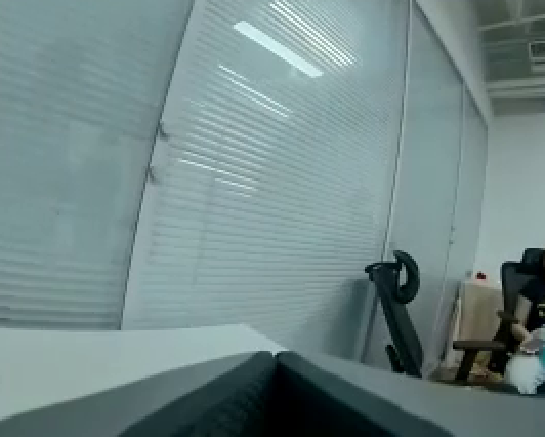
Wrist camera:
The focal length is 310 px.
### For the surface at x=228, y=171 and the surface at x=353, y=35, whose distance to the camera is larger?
the surface at x=353, y=35

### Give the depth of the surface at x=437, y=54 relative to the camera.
about 1660 millimetres

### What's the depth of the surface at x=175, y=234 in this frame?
about 678 millimetres

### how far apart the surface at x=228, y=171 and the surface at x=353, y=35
about 765 millimetres

